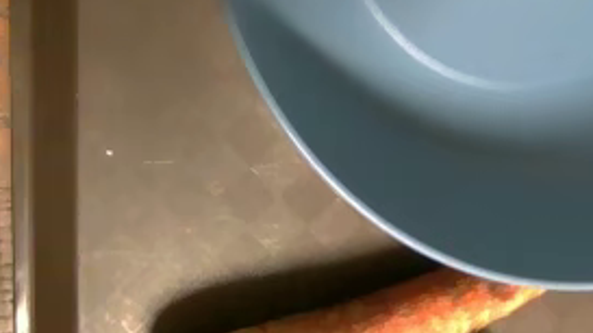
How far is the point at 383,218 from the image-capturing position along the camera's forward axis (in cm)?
15.7

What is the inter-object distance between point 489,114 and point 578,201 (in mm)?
34

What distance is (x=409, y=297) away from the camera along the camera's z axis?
204 mm

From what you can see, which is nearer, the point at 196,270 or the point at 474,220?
the point at 474,220

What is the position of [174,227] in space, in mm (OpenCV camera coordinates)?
(-34, 17, 198)

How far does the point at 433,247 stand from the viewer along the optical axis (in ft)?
0.534

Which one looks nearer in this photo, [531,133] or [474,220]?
[474,220]

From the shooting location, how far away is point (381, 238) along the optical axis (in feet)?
0.704

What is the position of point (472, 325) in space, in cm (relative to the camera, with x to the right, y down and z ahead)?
(5.0, 4.5, 20.7)

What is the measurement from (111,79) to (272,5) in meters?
0.047

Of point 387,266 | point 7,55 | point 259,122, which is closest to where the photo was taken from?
point 7,55

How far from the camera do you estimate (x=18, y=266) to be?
18.9 centimetres

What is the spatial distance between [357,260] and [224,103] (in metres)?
0.063

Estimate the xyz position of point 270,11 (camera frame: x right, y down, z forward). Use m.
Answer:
(-0.007, -0.039, 0.176)

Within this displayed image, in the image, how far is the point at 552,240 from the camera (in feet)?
0.600

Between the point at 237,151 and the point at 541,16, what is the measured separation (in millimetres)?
97

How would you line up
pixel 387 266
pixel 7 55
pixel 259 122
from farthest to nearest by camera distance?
pixel 387 266
pixel 259 122
pixel 7 55

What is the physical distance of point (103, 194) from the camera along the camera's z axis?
19.0 centimetres

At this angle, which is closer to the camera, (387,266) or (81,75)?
(81,75)

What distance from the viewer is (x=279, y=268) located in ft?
0.685

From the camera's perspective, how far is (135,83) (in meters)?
0.186

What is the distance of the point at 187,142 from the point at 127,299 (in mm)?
48

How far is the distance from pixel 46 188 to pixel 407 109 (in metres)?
0.101
